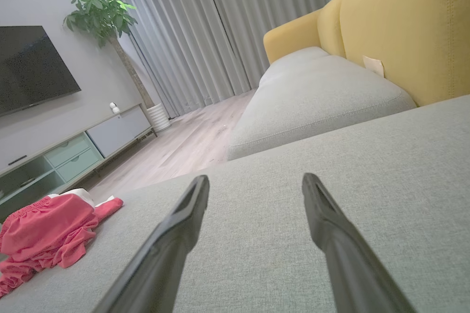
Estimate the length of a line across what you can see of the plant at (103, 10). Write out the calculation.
True size ≈ 79.3 cm
Edge pixels: (68, 27), (125, 1)
Size in pixels = √((125 − 68)² + (27 − 1)²) = 63 px
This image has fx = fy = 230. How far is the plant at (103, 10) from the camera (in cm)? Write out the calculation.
Depth = focal length × true size ÷ size in pixels = 230 × 79.3 ÷ 63 = 289.5 cm
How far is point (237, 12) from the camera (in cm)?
337.9
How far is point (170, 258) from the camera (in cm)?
6.9
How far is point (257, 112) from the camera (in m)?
0.84
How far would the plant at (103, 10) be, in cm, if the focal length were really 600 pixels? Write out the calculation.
Depth = focal length × true size ÷ size in pixels = 600 × 79.3 ÷ 63 = 755.2 cm
